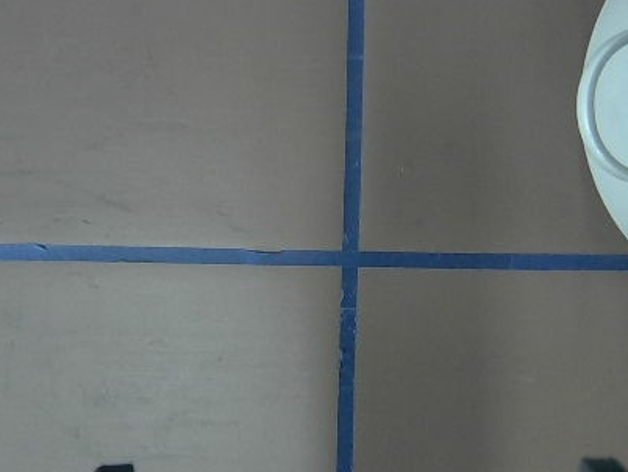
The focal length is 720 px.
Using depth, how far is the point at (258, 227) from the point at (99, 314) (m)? around 0.112 m
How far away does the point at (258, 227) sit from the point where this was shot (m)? around 0.436 m
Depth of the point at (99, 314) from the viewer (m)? around 0.442 m
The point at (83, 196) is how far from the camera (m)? around 0.433 m
